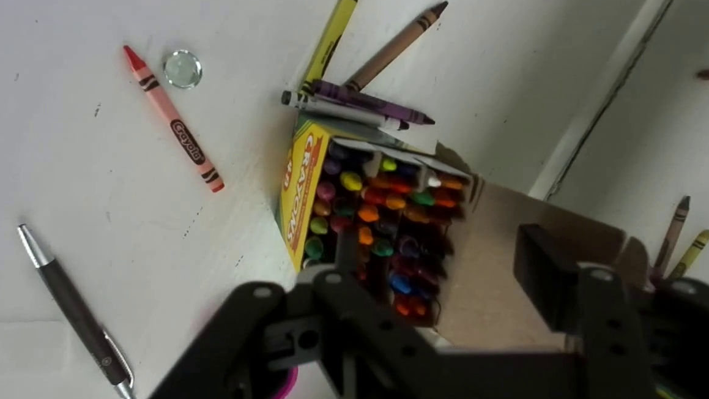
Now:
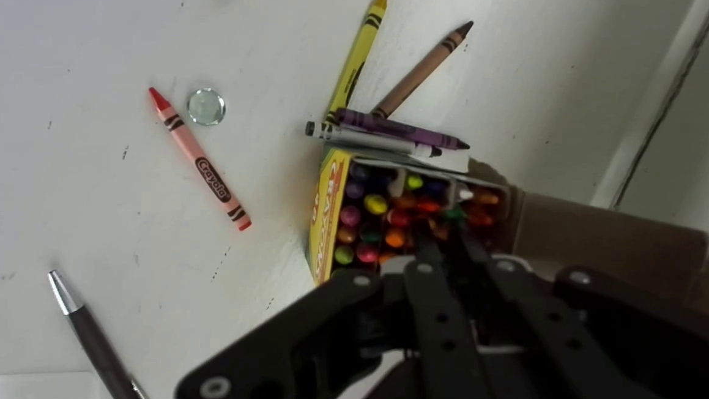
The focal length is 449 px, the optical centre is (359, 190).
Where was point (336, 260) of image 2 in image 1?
[310, 230]
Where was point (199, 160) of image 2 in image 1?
[174, 122]
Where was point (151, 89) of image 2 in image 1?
[125, 47]
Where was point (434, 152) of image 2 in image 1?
[401, 126]
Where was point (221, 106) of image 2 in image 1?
[197, 69]
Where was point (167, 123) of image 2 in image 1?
[142, 83]
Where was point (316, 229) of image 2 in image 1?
[289, 196]
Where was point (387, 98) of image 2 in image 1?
[361, 71]
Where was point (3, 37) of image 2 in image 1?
out of view
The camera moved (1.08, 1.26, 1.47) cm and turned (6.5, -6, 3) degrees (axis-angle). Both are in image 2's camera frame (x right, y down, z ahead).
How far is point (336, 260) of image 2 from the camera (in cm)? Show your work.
Match in image 1: (310, 230)
Lens distortion: small
Without the rotation = (310, 230) rotated by (-6.5, 6, -3) degrees = (360, 283)
Parallax in x = 360 − 336 = 24 px
Pixels from centre = 360 − 359 = 1 px
Depth = (focal length × move right − pixels from centre × move ahead) ÷ parallax = (449 × 1.08 − 1 × 1.47) ÷ 24 = (484.92 − 1.47) ÷ 24 = 483.45 ÷ 24 = 20.1 cm
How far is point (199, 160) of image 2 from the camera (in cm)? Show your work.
Match in image 1: (174, 122)
Lens distortion: small
Without the rotation = (174, 122) rotated by (-6.5, 6, -3) degrees = (227, 183)
Parallax in x = 227 − 199 = 28 px
Pixels from centre = 227 − 359 = -132 px
Depth = (focal length × move right − pixels from centre × move ahead) ÷ parallax = (449 × 1.08 − (-132) × 1.47) ÷ 28 = (484.92 − (-194.04)) ÷ 28 = 678.96 ÷ 28 = 24.2 cm
